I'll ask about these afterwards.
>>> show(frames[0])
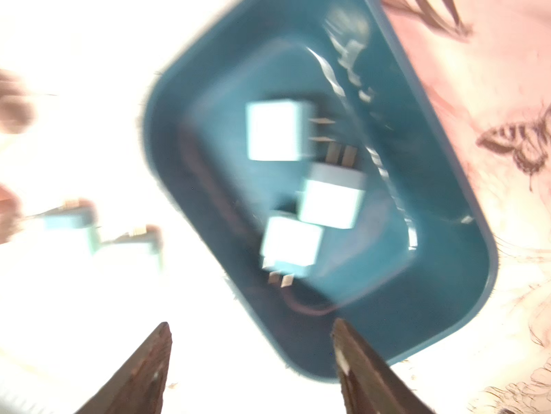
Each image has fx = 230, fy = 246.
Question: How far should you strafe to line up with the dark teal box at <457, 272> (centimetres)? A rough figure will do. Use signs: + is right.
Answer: 16

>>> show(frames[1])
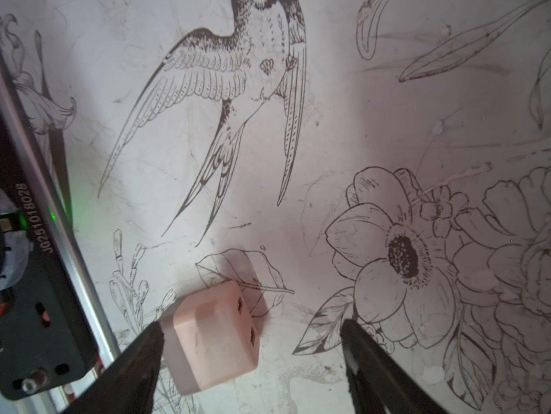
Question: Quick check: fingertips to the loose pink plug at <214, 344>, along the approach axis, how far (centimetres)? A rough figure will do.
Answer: 1

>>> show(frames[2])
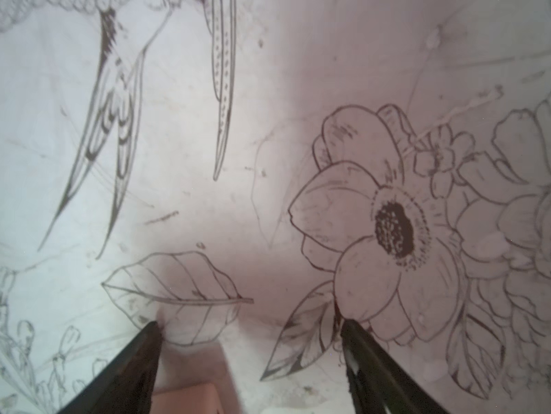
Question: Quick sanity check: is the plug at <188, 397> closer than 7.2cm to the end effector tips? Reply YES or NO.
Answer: YES

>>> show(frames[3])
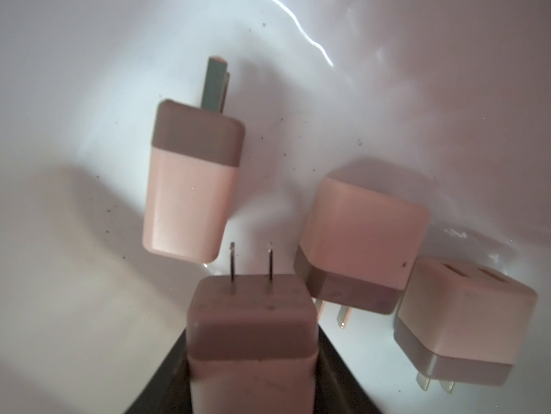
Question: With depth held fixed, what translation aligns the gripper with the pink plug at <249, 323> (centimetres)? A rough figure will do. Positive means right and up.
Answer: [0, 3]

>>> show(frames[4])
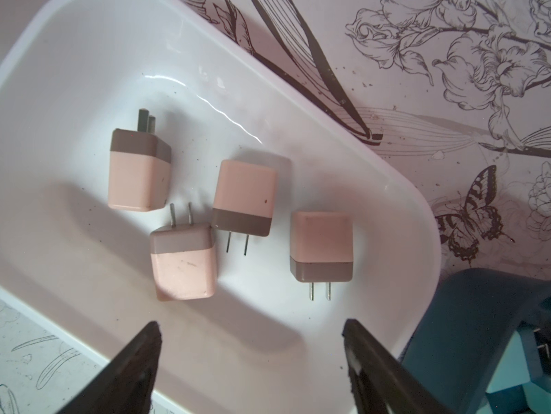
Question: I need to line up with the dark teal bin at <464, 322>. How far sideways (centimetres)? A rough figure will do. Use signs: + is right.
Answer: 14

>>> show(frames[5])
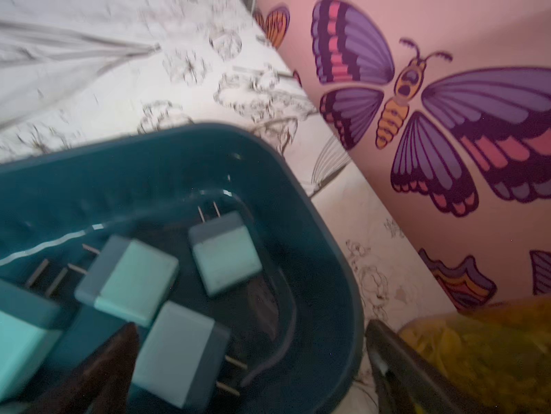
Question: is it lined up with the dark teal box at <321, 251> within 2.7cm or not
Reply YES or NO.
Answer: NO

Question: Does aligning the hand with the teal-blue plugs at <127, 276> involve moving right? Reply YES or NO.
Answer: NO

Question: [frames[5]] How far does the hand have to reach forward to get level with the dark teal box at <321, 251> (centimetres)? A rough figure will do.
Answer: 6

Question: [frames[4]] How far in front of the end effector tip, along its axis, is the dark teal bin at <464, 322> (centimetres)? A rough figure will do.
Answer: 4

